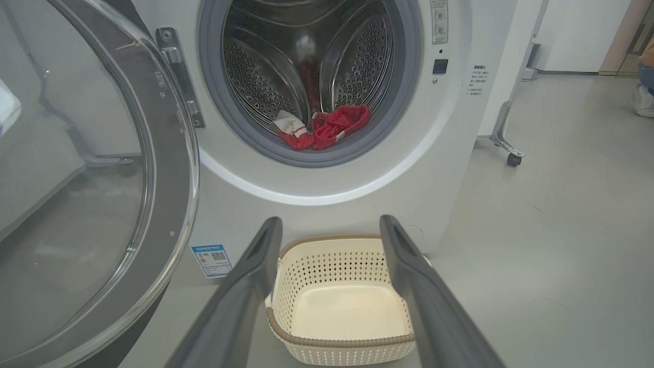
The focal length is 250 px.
Could you estimate how far the spot at pixel (347, 175) is from the camera in metres?
0.482 m
does the spot at pixel (503, 254) exceed 0.4 m in distance from the camera
(Y/N)
Y
How far into the scene is the spot at pixel (400, 25), counting from the camera in metres?
0.344 m
Distance of the spot at pixel (490, 321) from the lens in metres?
0.569 m
what is distance of the spot at pixel (427, 68) to the camera
[metres]
0.380 m
Tell me the distance from the viewpoint to the spot at pixel (432, 45). [metres]
0.362 m
